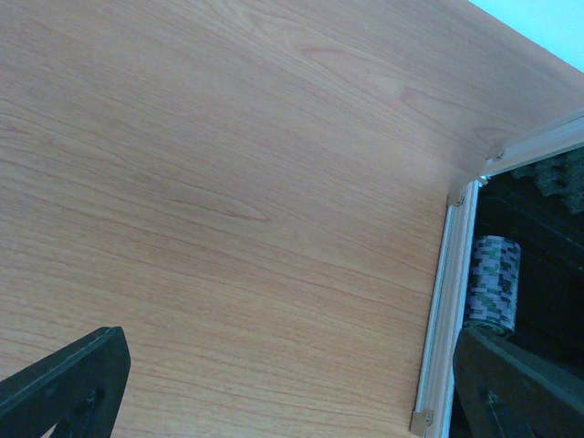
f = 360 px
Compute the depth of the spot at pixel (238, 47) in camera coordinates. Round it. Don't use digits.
Twelve inches
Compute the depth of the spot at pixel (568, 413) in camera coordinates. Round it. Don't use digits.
Two inches
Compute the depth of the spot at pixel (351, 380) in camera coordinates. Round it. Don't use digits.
Ten inches
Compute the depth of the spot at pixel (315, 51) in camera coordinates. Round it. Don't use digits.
Thirteen inches
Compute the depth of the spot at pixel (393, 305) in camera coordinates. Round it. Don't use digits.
Eleven inches
